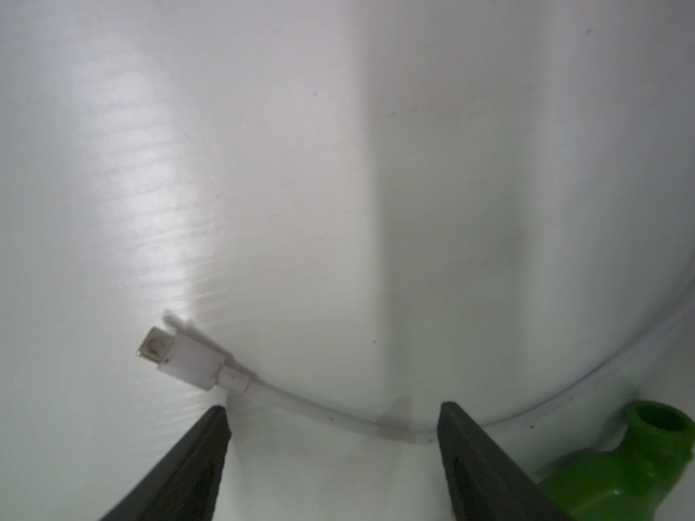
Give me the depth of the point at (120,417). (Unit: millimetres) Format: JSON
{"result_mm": 92}
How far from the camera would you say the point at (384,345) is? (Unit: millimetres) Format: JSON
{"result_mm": 105}
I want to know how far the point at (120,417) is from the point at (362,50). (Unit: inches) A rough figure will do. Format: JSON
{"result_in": 5}
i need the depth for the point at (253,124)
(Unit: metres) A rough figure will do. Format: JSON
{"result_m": 0.08}
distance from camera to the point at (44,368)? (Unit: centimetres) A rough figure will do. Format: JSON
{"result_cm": 8}
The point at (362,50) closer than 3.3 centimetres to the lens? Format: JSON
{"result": false}
